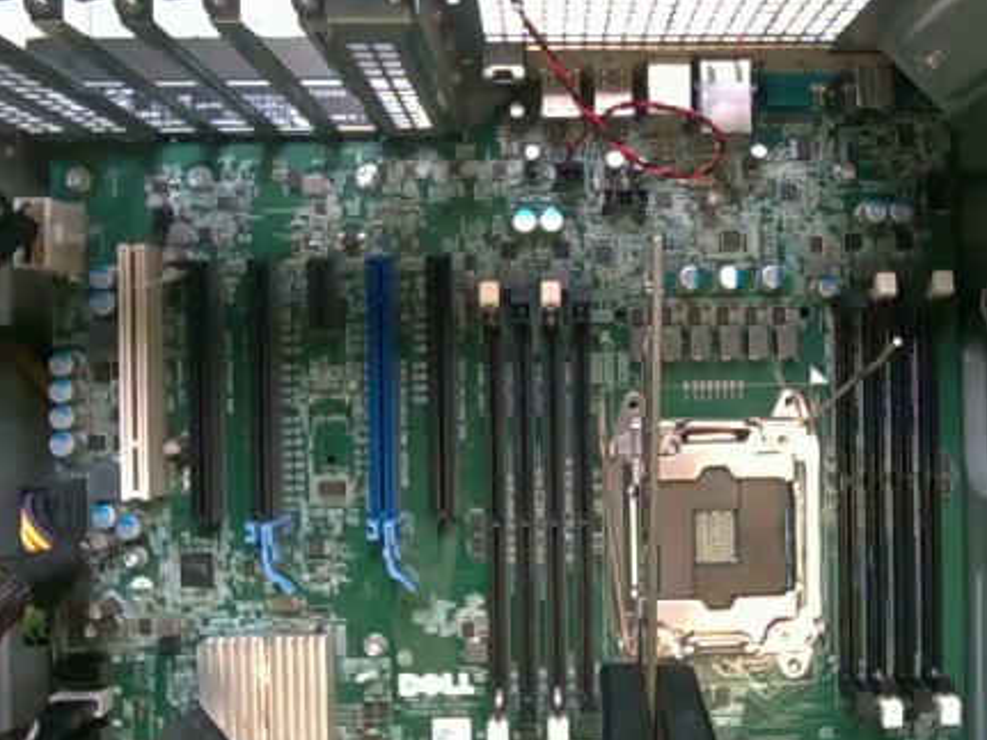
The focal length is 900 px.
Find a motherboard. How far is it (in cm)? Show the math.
Position in the image: (362, 372)
Endpoints: (93, 519), (959, 435)
Size in the image = √((959 - 93)² + (519 - 435)²) = 870 px
Physical size ≈ 31.0 cm
Distance = focal length × physical size / size in the image = 900 × 31.0 / 870 = 32.1 cm
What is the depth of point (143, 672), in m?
0.317
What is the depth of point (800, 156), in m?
0.328
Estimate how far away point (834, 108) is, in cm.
32.9
